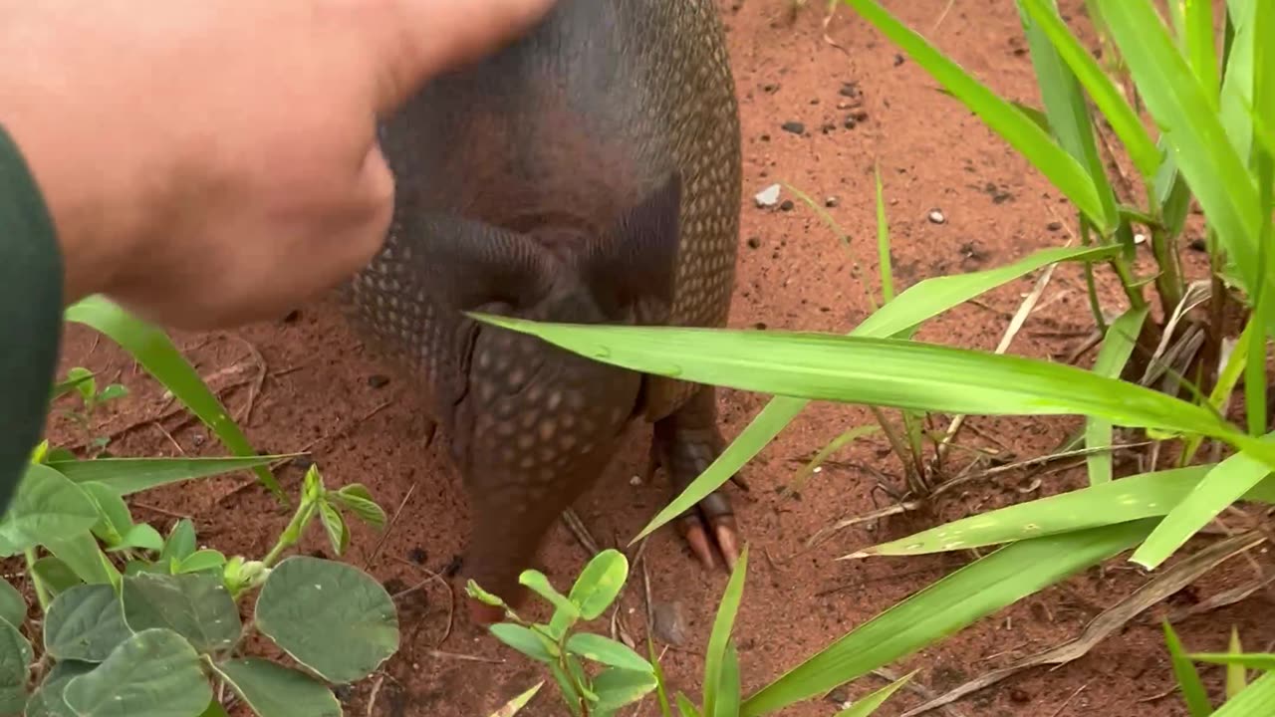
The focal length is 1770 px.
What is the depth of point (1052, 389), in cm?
48.8
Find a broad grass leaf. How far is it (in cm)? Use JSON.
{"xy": [871, 327], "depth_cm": 53.5}
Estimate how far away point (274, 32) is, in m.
0.42
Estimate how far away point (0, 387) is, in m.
0.37
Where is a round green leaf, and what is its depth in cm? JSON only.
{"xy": [328, 617], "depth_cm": 48.3}
